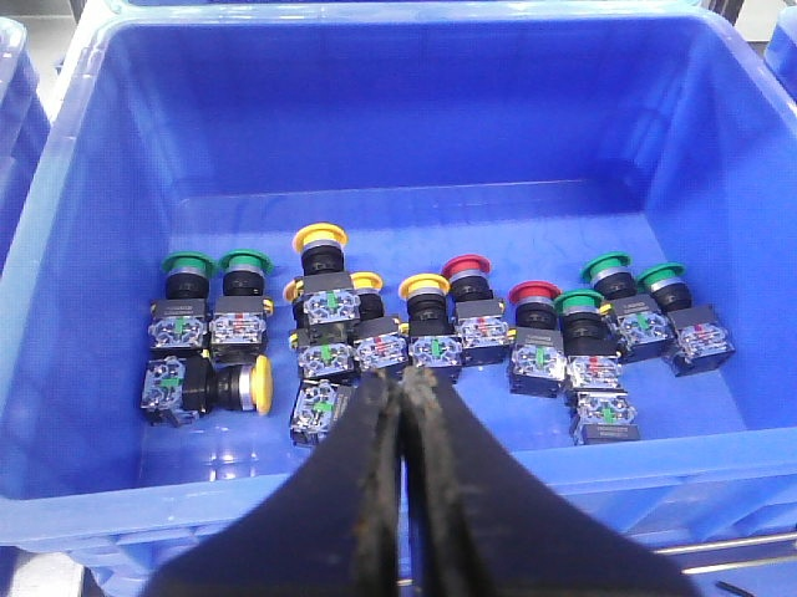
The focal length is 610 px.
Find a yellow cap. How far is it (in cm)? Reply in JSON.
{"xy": [321, 230], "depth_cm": 42.5}
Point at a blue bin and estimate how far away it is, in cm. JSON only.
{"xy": [541, 137], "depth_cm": 50.8}
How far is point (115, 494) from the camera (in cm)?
21.7
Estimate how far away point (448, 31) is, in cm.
42.1
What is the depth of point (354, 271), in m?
0.481
